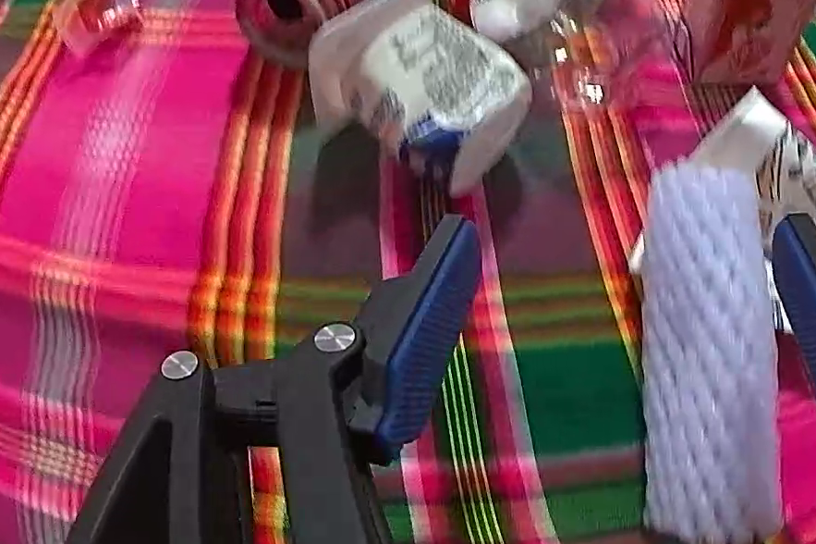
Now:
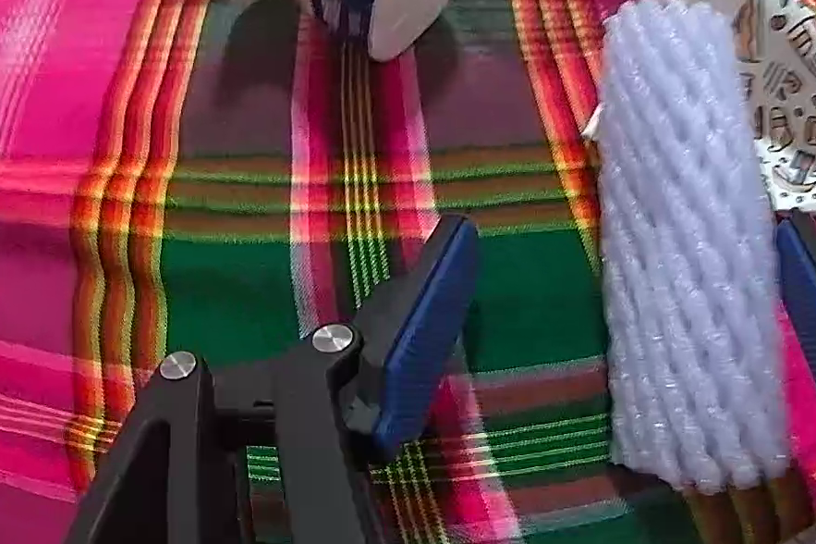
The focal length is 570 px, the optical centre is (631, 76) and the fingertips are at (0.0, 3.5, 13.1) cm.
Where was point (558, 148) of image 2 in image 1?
[608, 274]
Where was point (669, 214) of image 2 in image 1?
[695, 343]
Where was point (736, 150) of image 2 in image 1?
[751, 294]
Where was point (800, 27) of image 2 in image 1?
[814, 178]
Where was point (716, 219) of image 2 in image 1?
[731, 350]
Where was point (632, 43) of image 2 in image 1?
[671, 204]
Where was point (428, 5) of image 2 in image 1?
[497, 148]
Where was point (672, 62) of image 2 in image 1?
[703, 223]
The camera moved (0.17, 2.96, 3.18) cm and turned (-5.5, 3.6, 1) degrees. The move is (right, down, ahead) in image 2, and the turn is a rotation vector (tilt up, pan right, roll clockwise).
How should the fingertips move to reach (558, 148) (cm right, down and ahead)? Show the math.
Same point in image 1: (608, 274)
Lens distortion: too large to triangulate
Depth by eye ≈ 16.4 cm
Right of the camera = (x - centre x) · depth / focal length = (558 - 631) · 16.4 / 570 = -2.1 cm
Down from the camera = (y - centre y) · depth / focal length = (148 - 76) · 16.4 / 570 = 2.1 cm
From the fingertips = (right, down, depth) - fingertips = (-2.1, 2.1, 16.4) - (0.0, 3.5, 13.1) = (-2.1, -1.4, 3.3) cm
If I closed now, would that point be between the fingertips? no
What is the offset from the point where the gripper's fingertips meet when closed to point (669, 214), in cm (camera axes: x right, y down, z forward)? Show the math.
Same point in image 1: (695, 343)
Lens distortion: too large to triangulate
Depth by eye ≈ 11.5 cm
Right of the camera = (x - centre x) · depth / focal length = (669 - 631) · 11.5 / 570 = 0.8 cm
Down from the camera = (y - centre y) · depth / focal length = (214 - 76) · 11.5 / 570 = 2.8 cm
From the fingertips = (right, down, depth) - fingertips = (0.8, 2.8, 11.5) - (0.0, 3.5, 13.1) = (0.8, -0.7, -1.6) cm
If I closed now, would that point be between the fingertips? maybe
